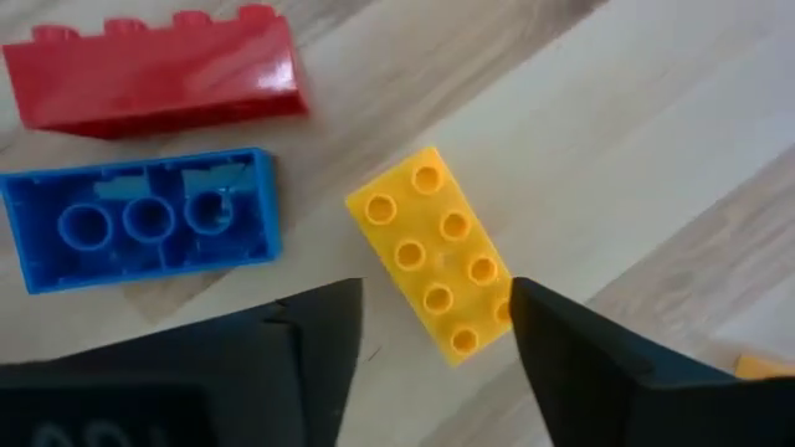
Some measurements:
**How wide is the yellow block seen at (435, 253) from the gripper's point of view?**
approximately 3.4 centimeters

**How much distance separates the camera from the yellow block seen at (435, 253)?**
approximately 13.1 centimeters

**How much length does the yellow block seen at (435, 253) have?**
approximately 6.5 centimeters

